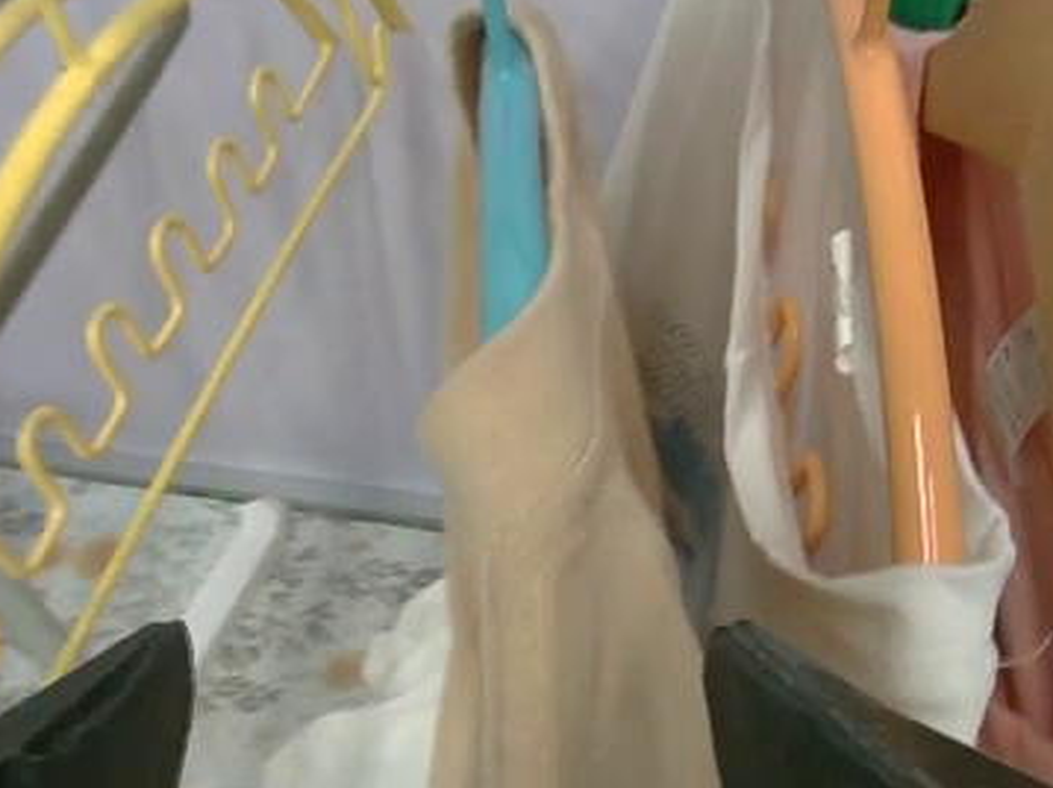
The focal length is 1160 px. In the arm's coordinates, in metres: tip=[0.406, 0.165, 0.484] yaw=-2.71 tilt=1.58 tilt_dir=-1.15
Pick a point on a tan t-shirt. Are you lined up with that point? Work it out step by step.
Tan t-shirt: at (577, 751)
Spot straight below the gripper: (464, 684)
Gap right in the picture ≈ 0.014 m
Gap up in the picture ≈ -0.005 m
Picture right, in the arm's axes = (cos(yaw), sin(yaw)) = (cos(-2.71), sin(-2.71)) = (-0.908, -0.418)
Picture up, in the arm's axes = (-sin(yaw), cos(yaw)) = (0.418, -0.908)
Move = gap right × picture right + gap up × picture up = 0.014 × (-0.908, -0.418) + (-0.005) × (0.418, -0.908) = (-0.015, -0.001) m
Goal = tip + move = (0.406, 0.165) + (-0.015, -0.001) = (0.391, 0.164) m
Distance to move = √((-0.015)² + (-0.001)²) = 0.015 m
Lined up (within 0.02 m)? 0.015 < 0.02, so yes
